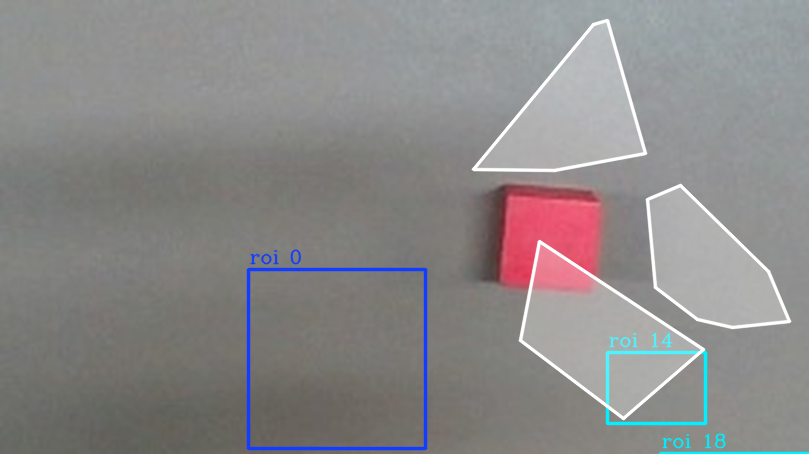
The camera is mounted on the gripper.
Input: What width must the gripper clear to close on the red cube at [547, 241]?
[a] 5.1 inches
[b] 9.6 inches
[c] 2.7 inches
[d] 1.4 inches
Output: d
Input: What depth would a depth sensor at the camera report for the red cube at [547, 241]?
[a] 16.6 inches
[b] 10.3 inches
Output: a
